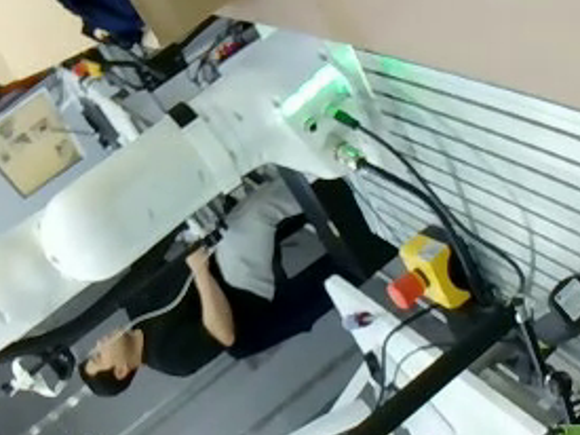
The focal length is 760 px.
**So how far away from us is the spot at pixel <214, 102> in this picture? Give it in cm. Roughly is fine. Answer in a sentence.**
The depth of the spot at pixel <214, 102> is 86 cm.

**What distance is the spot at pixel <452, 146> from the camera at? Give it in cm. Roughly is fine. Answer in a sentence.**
The distance from the camera to the spot at pixel <452, 146> is 78 cm.

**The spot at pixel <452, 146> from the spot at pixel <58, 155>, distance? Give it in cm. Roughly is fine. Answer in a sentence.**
The real-world distance between the spot at pixel <452, 146> and the spot at pixel <58, 155> is approximately 265 cm.

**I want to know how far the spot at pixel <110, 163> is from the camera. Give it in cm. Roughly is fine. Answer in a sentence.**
The spot at pixel <110, 163> lies at roughly 82 cm from the camera.

